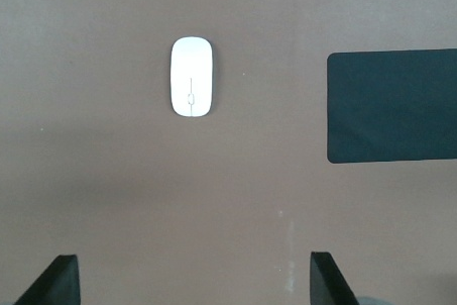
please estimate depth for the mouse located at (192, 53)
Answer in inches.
21.3 in from the camera.
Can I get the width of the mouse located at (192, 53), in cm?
5.8 cm or so.
